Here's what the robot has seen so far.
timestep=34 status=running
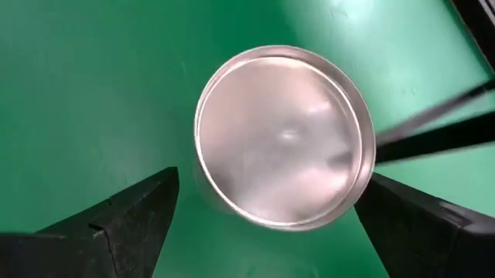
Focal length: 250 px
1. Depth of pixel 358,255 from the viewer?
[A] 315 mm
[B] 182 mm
[B]
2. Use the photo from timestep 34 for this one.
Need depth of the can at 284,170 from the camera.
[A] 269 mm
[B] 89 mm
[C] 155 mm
[B]
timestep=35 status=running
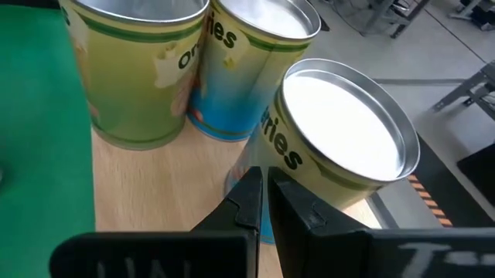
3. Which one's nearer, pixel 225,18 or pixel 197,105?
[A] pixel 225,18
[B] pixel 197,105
[A]
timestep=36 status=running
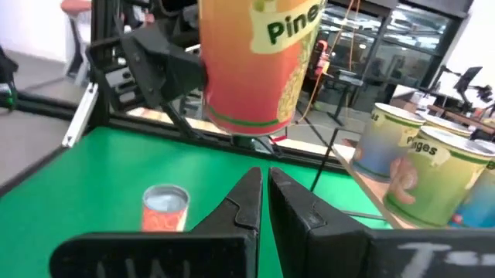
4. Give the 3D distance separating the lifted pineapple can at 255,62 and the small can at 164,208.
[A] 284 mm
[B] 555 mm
[A]
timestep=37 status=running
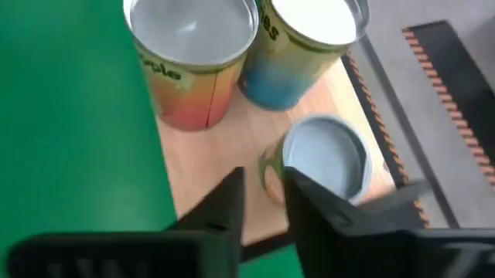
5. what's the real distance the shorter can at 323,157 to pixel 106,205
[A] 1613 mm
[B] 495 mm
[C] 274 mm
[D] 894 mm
[C]
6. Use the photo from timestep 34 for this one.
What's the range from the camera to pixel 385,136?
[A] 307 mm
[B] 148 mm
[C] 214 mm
[C]
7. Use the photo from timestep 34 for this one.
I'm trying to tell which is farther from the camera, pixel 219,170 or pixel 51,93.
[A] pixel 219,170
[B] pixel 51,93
[B]
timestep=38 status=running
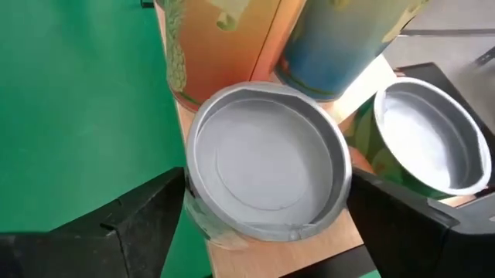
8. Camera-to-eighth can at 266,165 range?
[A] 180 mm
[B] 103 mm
[B]
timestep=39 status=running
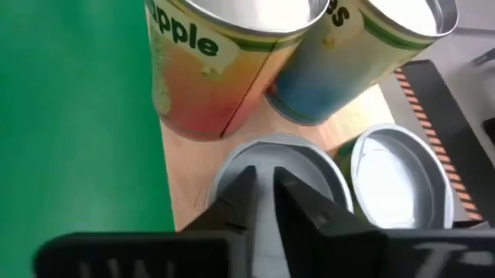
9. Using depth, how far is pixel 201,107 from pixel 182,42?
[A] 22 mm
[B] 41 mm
[B]
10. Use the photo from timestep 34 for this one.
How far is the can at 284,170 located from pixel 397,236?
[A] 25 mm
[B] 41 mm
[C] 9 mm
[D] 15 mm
[B]
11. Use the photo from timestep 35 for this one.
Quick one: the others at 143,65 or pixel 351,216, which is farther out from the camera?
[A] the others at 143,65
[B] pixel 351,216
[B]
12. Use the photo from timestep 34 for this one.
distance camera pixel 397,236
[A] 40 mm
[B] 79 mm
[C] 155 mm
[B]
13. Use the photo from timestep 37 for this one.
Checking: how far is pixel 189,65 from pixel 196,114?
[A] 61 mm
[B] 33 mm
[A]
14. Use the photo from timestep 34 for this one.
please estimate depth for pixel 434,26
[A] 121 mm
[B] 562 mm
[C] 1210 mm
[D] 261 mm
[D]
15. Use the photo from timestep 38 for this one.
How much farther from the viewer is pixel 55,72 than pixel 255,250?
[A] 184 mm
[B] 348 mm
[A]
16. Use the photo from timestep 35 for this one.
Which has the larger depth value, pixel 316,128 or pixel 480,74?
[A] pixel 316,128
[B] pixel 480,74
[B]
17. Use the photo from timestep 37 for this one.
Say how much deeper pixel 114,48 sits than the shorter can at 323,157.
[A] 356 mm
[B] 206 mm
[B]
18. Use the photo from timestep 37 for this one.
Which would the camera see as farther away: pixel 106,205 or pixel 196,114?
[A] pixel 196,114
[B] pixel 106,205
[B]
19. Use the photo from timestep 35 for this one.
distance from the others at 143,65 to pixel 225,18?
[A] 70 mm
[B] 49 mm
[B]
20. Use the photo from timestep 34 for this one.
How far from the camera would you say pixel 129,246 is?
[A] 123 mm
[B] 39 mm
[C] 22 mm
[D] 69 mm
[D]
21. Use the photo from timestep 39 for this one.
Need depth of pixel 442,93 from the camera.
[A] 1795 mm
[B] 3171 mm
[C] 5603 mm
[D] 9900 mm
[A]
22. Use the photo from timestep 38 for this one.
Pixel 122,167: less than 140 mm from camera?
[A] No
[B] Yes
[A]
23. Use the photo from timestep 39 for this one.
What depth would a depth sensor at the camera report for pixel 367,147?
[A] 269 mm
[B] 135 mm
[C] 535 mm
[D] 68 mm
[B]
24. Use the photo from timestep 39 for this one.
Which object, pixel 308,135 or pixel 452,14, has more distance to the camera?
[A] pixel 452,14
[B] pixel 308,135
[B]
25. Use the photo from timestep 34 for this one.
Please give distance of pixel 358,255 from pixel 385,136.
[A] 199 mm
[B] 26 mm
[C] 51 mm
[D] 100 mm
[D]
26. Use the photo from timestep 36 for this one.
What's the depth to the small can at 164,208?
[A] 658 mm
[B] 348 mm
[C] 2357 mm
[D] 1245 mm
[B]
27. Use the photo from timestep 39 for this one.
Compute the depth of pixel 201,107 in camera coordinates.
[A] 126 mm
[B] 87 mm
[A]
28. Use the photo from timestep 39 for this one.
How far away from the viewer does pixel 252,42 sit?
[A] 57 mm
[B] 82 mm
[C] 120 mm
[B]
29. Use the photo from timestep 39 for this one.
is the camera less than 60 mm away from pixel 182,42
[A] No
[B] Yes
[A]
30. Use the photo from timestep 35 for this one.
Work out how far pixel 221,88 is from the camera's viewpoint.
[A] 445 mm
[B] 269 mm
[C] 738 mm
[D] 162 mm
[D]
